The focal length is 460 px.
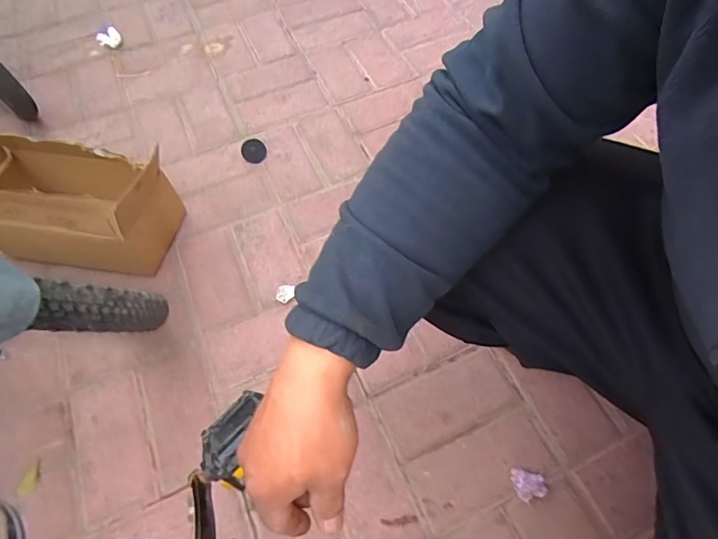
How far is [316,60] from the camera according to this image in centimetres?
104.7

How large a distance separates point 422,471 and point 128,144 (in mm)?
817

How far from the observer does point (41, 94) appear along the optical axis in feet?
3.116

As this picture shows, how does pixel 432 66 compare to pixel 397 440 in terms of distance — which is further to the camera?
pixel 432 66

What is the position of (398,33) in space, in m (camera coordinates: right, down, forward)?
(0.093, -0.547, 1.062)

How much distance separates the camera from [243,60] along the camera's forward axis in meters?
1.048

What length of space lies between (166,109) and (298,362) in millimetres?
867

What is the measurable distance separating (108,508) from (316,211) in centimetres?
52.8

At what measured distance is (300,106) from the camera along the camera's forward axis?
964 millimetres

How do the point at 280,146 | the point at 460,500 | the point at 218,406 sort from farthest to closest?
1. the point at 280,146
2. the point at 218,406
3. the point at 460,500

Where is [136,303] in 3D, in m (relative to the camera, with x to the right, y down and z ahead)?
(-0.246, 0.038, 0.530)

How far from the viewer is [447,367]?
68.8cm

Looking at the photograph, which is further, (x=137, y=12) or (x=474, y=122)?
(x=137, y=12)

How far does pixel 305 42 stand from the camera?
1.078 metres

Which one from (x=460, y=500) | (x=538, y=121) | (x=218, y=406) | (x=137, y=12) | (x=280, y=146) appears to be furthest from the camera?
(x=137, y=12)

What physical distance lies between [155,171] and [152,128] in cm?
28.2

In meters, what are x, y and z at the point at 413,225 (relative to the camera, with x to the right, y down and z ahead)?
(0.038, -0.030, 0.314)

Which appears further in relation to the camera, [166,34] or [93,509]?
[166,34]

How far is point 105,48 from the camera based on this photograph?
1.121 meters

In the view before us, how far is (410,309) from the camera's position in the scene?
0.337 metres

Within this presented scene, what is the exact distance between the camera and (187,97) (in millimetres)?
985

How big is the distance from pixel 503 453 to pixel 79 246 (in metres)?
0.699

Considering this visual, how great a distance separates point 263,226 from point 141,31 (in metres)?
0.654
